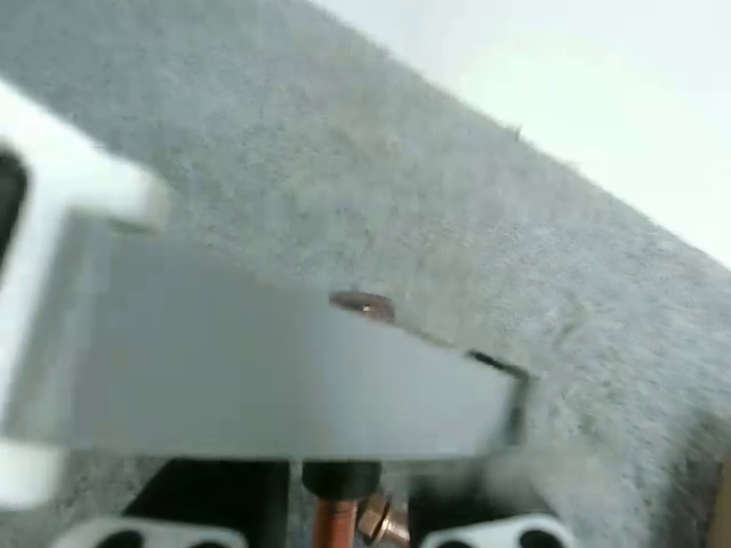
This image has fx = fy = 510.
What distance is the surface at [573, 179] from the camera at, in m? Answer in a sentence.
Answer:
The z-distance from the camera to the surface at [573, 179] is 0.429 metres.
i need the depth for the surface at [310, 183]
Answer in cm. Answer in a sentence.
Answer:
The estimated depth of the surface at [310, 183] from the camera is 32.6 centimetres.
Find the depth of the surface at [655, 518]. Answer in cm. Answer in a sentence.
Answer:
The estimated depth of the surface at [655, 518] from the camera is 21.9 centimetres.
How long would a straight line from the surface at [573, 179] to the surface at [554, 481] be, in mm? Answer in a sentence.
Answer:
Taking depth into account, the surface at [573, 179] and the surface at [554, 481] are 281 millimetres apart.
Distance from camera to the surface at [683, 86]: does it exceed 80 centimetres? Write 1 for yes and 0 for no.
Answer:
0
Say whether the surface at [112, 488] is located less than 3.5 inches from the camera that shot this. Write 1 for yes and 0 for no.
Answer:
0
